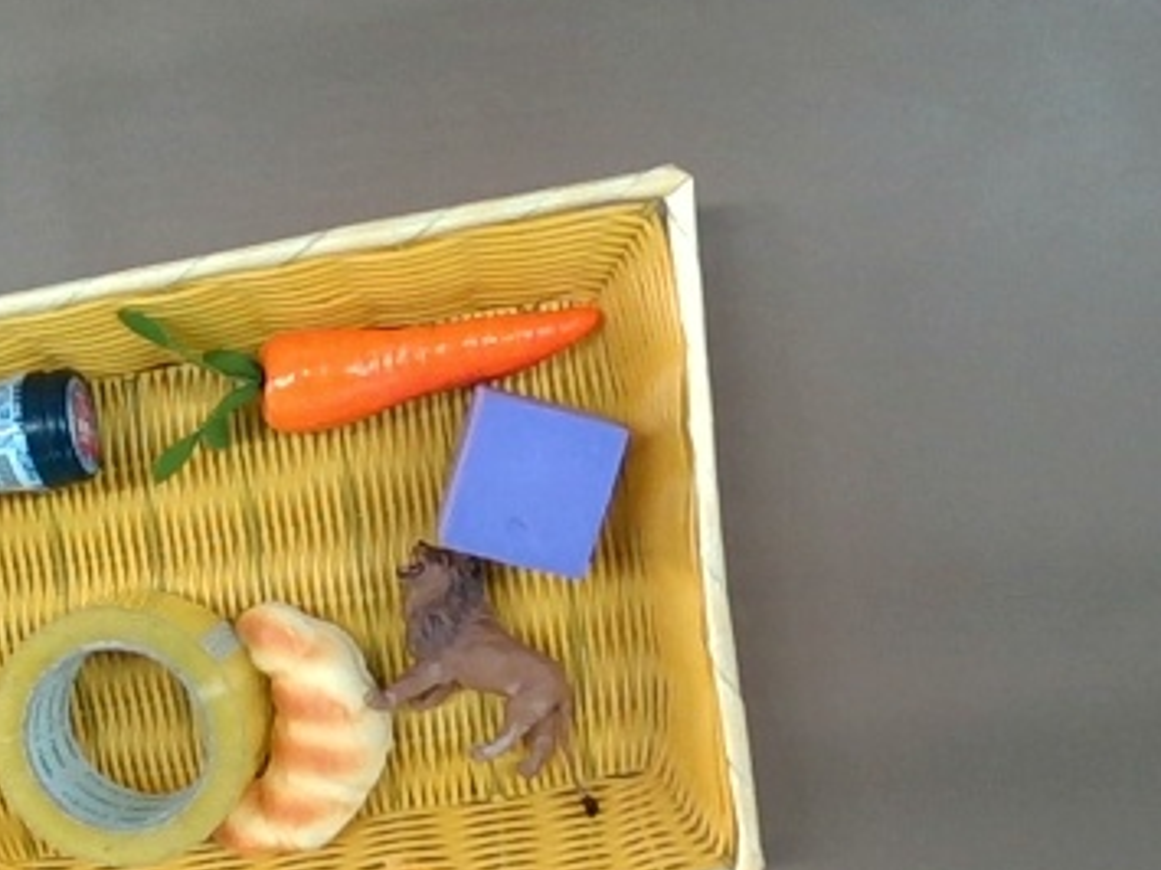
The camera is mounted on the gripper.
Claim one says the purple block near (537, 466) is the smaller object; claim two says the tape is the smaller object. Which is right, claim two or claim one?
Claim one
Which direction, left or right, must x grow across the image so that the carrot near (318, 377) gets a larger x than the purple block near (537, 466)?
Left
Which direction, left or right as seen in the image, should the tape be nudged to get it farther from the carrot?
Left
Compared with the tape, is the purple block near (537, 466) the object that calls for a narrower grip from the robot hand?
Yes
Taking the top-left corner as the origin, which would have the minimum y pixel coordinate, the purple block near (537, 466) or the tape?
The purple block
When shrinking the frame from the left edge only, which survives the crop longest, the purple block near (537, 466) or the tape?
The purple block
